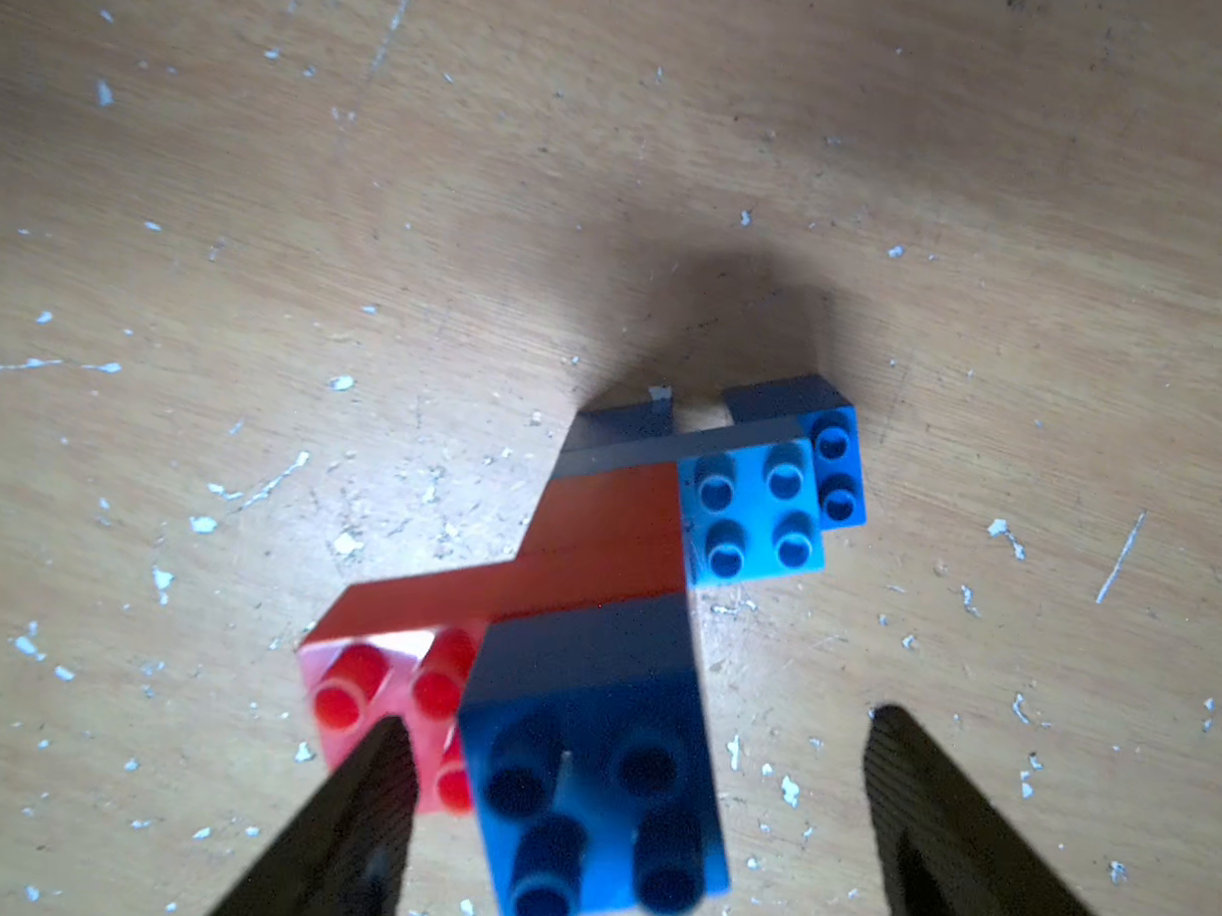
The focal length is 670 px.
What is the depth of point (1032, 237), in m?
0.200
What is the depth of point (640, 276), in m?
0.206
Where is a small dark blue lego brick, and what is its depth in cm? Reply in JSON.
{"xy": [583, 718], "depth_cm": 7.9}
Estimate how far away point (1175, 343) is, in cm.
20.4
